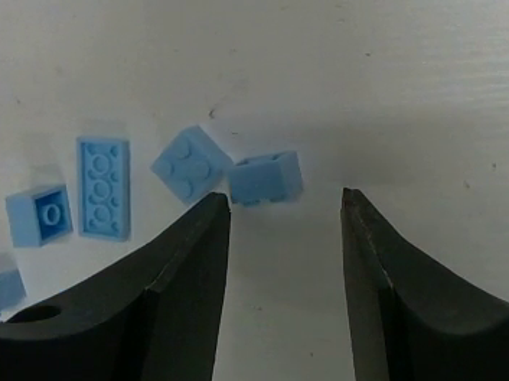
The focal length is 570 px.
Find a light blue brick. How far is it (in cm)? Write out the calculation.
Location: (36, 212)
Edge pixels: (34, 188), (44, 245)
Apparent span = √((44 - 34)² + (245 - 188)²) = 58 px
True span ≈ 1.8 cm
Depth = focal length × true span / apparent span = 570 × 1.8 / 58 = 17.7 cm
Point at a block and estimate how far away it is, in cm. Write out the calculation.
Location: (101, 156)
Edge pixels: (103, 137), (103, 237)
Apparent span = 237 - 137 = 100 px
True span ≈ 3.2 cm
Depth = focal length × true span / apparent span = 570 × 3.2 / 100 = 18.2 cm
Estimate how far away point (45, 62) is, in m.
0.18
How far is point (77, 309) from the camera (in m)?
0.07
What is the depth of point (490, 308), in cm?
7.3
